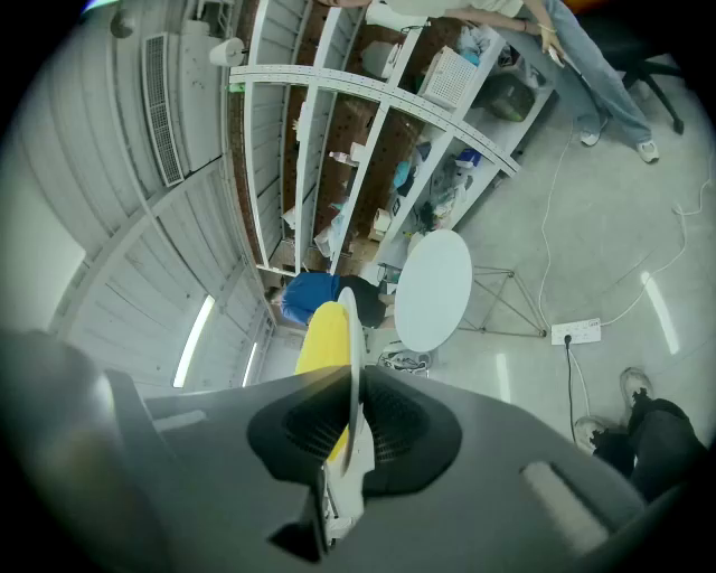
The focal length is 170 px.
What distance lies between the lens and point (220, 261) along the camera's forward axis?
2.356 meters

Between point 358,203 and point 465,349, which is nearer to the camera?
point 465,349

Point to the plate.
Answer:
[352, 336]

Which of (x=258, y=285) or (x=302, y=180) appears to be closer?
(x=302, y=180)

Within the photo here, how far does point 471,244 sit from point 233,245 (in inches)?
138.47

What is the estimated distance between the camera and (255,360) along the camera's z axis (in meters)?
4.488

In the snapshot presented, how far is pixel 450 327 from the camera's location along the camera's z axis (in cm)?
47.0

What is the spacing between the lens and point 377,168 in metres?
1.546

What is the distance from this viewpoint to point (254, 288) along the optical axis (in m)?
3.753

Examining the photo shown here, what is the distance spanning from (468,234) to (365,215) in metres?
1.214

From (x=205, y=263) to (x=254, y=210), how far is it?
150.4 cm

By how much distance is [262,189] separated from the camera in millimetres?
1345

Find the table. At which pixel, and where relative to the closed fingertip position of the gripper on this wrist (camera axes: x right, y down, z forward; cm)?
[434,289], offset (29.1, -3.3, 51.7)

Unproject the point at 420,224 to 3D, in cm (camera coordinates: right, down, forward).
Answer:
(63.1, -63.9, 170.4)

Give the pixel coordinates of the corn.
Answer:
[322, 336]

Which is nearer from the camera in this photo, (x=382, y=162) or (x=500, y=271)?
(x=500, y=271)

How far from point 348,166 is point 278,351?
5.545 metres

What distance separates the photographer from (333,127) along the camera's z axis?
1232mm

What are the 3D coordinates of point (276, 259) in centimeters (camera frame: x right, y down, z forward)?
(-150.5, -44.9, 283.5)

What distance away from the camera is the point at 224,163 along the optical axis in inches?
52.95
